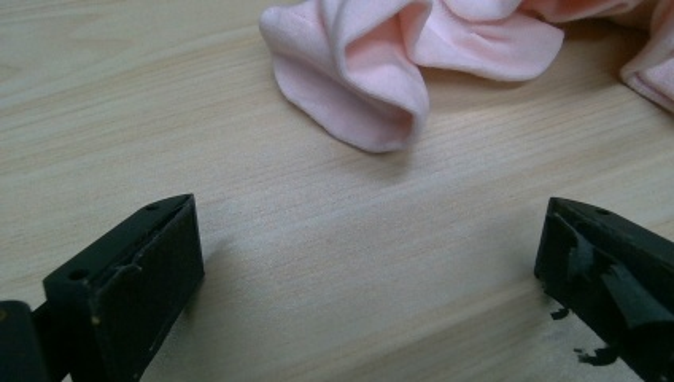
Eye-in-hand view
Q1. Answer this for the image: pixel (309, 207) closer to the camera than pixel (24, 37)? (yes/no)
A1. yes

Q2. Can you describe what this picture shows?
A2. Two black gripper fingers reach in from the lower corners over a pale wood-grain surface, with crumpled soft pink fabric lying near the top.

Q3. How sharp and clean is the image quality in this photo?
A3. The image is slightly soft and grainy, but the main things in it are still easy to make out.

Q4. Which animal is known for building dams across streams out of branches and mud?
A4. The beaver is known for building dams out of branches and mud.

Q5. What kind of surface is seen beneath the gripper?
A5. A light wood-grain surface

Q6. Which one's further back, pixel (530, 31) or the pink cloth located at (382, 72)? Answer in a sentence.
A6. Comparing how far pixel (530, 31) and the pink cloth located at (382, 72) are from the camera, the farther is pixel (530, 31).

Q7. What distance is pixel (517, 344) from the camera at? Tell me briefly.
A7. Along the camera's viewing axis, pixel (517, 344) is 9.1 cm out.

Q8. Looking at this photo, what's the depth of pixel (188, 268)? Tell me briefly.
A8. The picture puts pixel (188, 268) at a depth of 8.1 cm.

